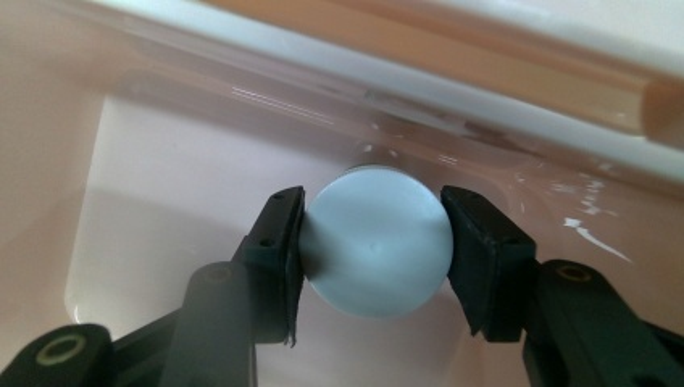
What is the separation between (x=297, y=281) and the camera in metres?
0.086

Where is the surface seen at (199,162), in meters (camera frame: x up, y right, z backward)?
(0.015, -0.070, -0.171)

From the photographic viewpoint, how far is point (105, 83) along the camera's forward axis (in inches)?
6.56

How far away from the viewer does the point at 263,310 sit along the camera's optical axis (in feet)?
0.249

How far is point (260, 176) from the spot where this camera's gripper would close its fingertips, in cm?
7.7

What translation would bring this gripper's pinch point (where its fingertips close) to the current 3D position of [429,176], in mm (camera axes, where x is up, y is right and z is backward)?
(14, 33, -52)

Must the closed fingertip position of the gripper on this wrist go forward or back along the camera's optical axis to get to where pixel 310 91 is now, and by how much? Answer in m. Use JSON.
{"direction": "forward", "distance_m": 0.046}

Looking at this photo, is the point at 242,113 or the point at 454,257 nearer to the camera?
the point at 454,257

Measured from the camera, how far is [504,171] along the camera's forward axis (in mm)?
161

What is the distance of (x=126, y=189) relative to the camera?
176mm

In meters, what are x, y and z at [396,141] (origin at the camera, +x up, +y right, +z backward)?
(0.024, 0.025, -0.162)

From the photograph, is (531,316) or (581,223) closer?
(531,316)

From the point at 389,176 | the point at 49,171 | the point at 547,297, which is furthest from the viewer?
the point at 49,171

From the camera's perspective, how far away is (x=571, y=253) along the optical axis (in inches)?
6.61

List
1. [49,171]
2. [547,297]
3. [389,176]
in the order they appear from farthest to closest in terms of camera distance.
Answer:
1. [49,171]
2. [389,176]
3. [547,297]

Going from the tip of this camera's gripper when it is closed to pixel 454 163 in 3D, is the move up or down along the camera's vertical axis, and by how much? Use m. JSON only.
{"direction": "up", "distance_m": 0.020}

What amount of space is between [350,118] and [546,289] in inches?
4.52

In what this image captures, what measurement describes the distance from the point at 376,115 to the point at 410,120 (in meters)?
0.015

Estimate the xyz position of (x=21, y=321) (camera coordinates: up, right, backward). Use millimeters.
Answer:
(-61, -151, -165)

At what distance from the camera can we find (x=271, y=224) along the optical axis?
83mm

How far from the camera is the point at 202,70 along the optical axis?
163 millimetres

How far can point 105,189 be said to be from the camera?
0.177 meters

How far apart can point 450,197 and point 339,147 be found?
7.9cm

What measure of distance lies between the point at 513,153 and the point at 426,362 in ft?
0.368

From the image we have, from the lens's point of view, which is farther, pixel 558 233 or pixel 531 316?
pixel 558 233
